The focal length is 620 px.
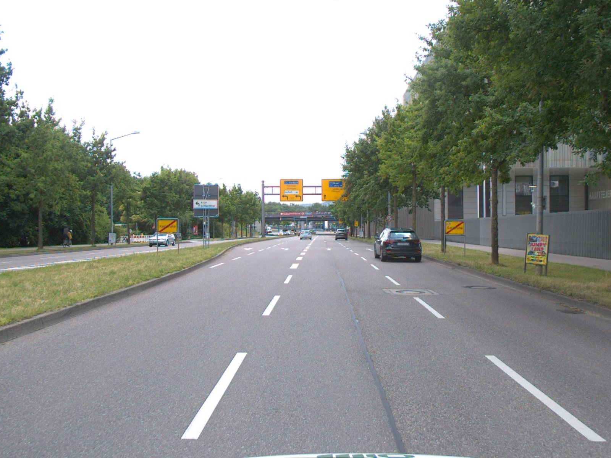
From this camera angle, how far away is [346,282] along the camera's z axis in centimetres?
1645

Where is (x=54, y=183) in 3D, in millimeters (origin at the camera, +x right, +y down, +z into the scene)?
(-17740, -3087, 44415)

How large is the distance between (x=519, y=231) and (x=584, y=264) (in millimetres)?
17704

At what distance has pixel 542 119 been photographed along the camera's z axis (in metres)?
16.5

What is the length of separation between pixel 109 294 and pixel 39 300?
1.76 m

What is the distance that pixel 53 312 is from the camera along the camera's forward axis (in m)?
9.44

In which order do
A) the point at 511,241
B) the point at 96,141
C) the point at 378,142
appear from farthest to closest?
1. the point at 96,141
2. the point at 378,142
3. the point at 511,241

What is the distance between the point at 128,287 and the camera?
520 inches

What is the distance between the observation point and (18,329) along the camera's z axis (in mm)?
8355

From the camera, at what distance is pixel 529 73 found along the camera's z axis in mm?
11442

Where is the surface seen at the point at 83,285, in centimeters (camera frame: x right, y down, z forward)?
(-451, 110, 1275)

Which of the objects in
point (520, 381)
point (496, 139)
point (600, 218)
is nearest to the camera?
point (520, 381)

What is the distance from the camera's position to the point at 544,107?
59.3 ft

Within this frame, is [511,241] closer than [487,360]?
No

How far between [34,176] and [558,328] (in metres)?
42.2

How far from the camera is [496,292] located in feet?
46.5

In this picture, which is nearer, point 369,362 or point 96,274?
point 369,362

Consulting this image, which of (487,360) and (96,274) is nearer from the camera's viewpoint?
(487,360)

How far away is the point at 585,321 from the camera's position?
386 inches

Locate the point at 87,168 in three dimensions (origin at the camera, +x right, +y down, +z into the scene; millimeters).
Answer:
(-16253, -4268, 46719)

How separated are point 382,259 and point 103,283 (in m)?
15.8

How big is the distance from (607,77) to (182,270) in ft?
40.9

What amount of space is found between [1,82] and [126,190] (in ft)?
96.3
